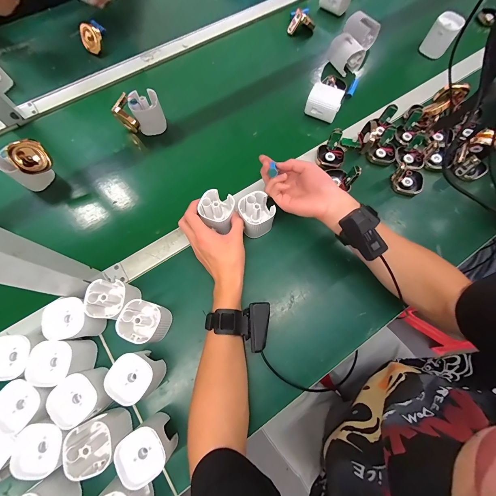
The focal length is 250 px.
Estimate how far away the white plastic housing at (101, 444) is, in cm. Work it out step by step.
Edge pixels: (62, 465), (132, 425)
True size ≈ 10.4 cm
Size in pixels = √((132 - 62)² + (465 - 425)²) = 81 px
Distance from the camera = focal length × true size / size in pixels = 250 × 10.4 / 81 = 32.1 cm
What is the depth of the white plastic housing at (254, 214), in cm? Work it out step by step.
Edge pixels: (256, 190), (256, 238)
True size ≈ 8.1 cm
Size in pixels = 238 - 190 = 48 px
Distance from the camera = focal length × true size / size in pixels = 250 × 8.1 / 48 = 42.2 cm
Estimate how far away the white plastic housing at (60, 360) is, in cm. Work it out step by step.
Edge pixels: (26, 364), (95, 362)
True size ≈ 9.7 cm
Size in pixels = √((95 - 26)² + (364 - 362)²) = 69 px
Distance from the camera = focal length × true size / size in pixels = 250 × 9.7 / 69 = 35.1 cm
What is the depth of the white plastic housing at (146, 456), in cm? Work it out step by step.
Edge pixels: (120, 480), (177, 433)
True size ≈ 9.6 cm
Size in pixels = √((177 - 120)² + (480 - 433)²) = 74 px
Distance from the camera = focal length × true size / size in pixels = 250 × 9.6 / 74 = 32.4 cm
